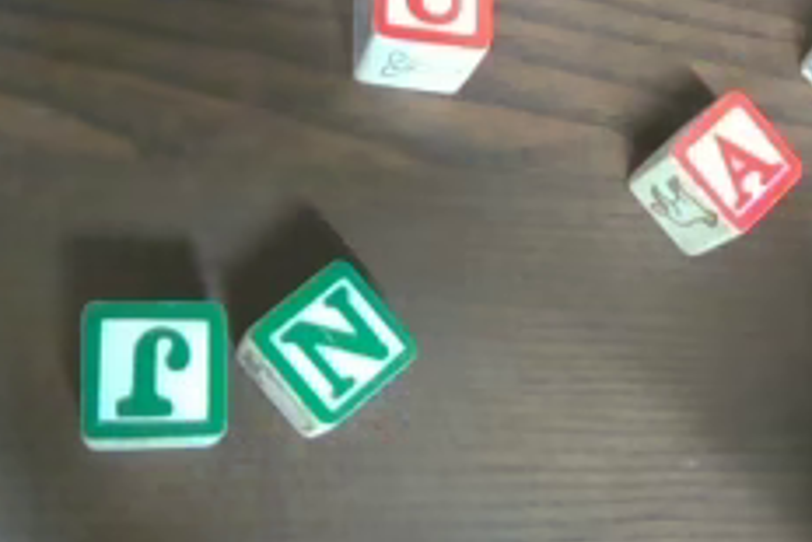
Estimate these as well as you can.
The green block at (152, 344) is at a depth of 25 cm.
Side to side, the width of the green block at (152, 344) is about 3 cm.
